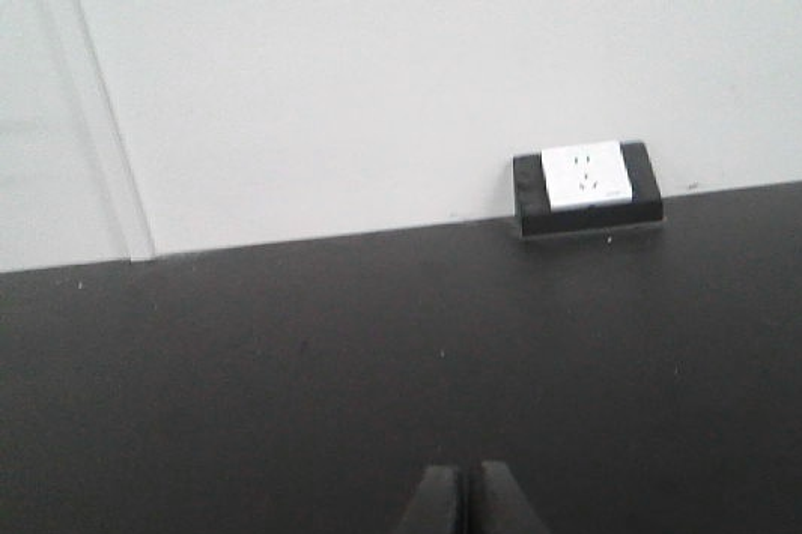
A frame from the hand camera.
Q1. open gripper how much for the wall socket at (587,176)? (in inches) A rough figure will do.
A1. about 3 inches

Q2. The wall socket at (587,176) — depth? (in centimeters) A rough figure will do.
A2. about 79 centimeters

